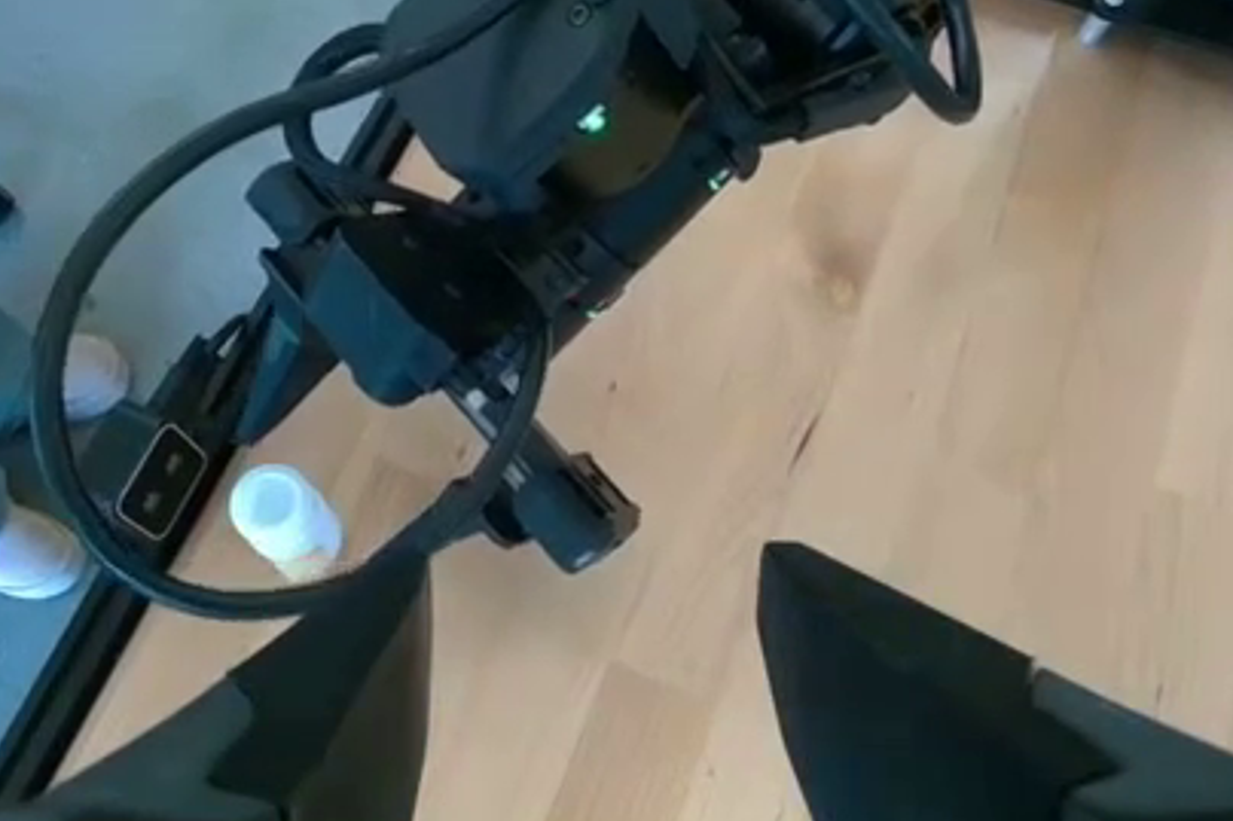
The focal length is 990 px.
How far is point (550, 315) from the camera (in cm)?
32.3
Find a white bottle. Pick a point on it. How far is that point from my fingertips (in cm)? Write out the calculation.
Where the fingertips would meet: pixel (614, 585), depth ≈ 10.9 cm
White bottle: pixel (285, 520), depth ≈ 38.1 cm
Forward = object depth - fingertip depth = 38.1 - 10.9 = 27.2 cm
Right of the fingertips ≈ -10.1 cm
Down from the fingertips ≈ 2.1 cm
Distance = sqrt(forward^2 + right^2 + down^2) = sqrt(27.2^2 + (-10.1)^2 + 2.1^2) = 29.1 cm
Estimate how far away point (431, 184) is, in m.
0.510
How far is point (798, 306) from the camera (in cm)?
46.5
